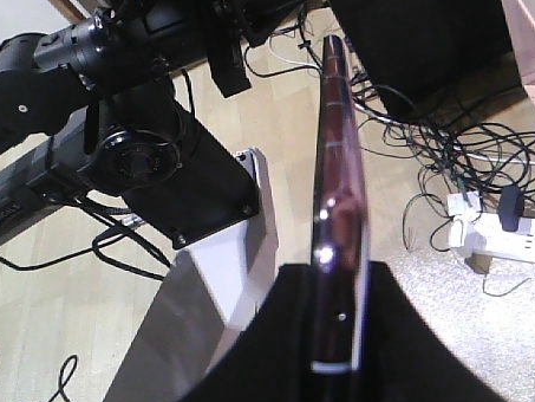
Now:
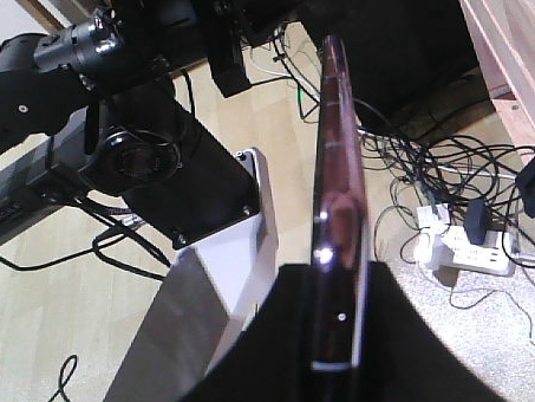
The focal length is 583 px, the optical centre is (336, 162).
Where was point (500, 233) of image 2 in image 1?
[534, 220]
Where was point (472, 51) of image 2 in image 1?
[507, 36]
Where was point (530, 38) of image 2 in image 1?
out of view
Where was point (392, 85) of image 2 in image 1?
[420, 72]
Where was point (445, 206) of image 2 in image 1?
[476, 193]
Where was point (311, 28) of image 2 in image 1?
[339, 13]
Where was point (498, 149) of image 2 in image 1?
[530, 136]
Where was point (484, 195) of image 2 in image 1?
[516, 183]
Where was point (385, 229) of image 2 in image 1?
[414, 218]
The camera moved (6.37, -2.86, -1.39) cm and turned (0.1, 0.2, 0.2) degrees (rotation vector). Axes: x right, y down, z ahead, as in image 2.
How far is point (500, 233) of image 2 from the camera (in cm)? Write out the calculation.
Match in image 1: (534, 220)
Lens distortion: small
With the camera's turn undone = (534, 220) rotated by (-0.1, -0.2, -0.2) degrees = (532, 220)
Disparity in x = 532 - 500 = 32 px
Pixels from centre = 532 - 336 = 196 px
Depth = (focal length * move right - pixels from centre * move ahead) / disparity = (583 * 6.37 - 196 * (-1.39)) / 32 = (3713.71 - (-272.44)) / 32 = 3986.15 / 32 = 124.6 cm
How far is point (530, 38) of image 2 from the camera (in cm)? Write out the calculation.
Match in image 1: out of view, so can't triangulate
Estimated depth ~ 59.1 cm
